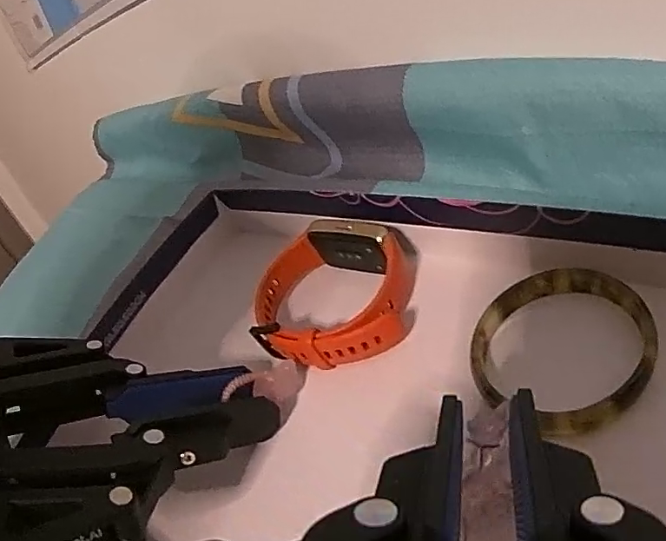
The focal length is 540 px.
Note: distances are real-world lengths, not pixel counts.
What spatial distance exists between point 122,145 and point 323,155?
0.284 metres

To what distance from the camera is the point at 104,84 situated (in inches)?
20.78

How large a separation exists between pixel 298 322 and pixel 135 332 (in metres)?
0.095

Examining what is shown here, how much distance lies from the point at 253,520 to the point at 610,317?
0.145 m

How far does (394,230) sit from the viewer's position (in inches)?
8.76

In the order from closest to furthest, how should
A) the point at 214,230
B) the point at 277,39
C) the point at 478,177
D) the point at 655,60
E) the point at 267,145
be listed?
the point at 655,60 < the point at 478,177 < the point at 214,230 < the point at 277,39 < the point at 267,145

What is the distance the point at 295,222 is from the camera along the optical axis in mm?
265

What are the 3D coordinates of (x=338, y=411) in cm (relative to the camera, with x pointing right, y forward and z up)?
(0.1, 18.9, -5.1)

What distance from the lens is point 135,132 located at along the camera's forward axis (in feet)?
1.623

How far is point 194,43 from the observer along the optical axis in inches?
15.13

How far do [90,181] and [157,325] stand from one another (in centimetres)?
62.3

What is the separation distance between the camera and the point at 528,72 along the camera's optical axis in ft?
0.742

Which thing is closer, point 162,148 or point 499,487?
point 499,487

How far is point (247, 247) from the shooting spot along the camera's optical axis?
0.931 ft

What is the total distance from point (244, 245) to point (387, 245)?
4.15 inches

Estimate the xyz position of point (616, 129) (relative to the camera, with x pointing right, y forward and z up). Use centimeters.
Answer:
(12.2, 20.5, 6.4)

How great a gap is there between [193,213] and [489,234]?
169 millimetres

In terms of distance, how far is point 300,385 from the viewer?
0.669ft

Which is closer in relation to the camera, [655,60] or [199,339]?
[655,60]

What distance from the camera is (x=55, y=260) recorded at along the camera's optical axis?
438mm

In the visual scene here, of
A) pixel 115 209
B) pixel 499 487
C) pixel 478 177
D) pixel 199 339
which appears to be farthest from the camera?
pixel 115 209

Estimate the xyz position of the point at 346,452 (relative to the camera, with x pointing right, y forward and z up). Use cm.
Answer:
(0.3, 17.6, -6.2)
